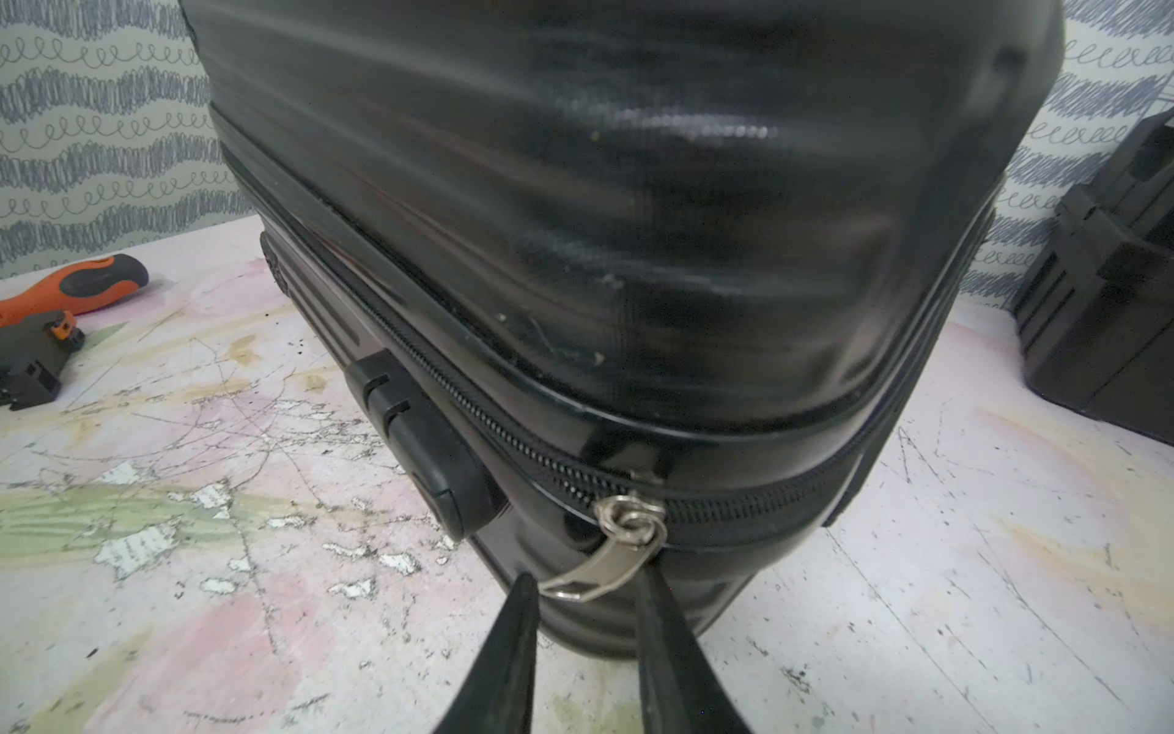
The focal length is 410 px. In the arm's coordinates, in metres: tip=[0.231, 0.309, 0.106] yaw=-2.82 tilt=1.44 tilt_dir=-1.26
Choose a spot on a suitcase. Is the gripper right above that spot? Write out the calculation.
Suitcase: at (625, 227)
Where the gripper would land: below the picture
Offset right in the picture ≈ 0.001 m
Offset up in the picture ≈ 0.009 m
Picture right, in the arm's axes = (cos(yaw), sin(yaw)) = (cos(-2.82), sin(-2.82)) = (-0.949, -0.316)
Picture up, in the arm's axes = (-sin(yaw), cos(yaw)) = (0.316, -0.949)
Move = offset right × picture right + offset up × picture up = 0.001 × (-0.949, -0.316) + 0.009 × (0.316, -0.949) = (0.002, -0.009) m
New position = tip + move = (0.231, 0.309) + (0.002, -0.009) = (0.233, 0.300) m
Distance to move = √(0.002² + (-0.009)²) = 0.009 m
Lined up (within 0.02 m)? 0.009 < 0.02, so yes
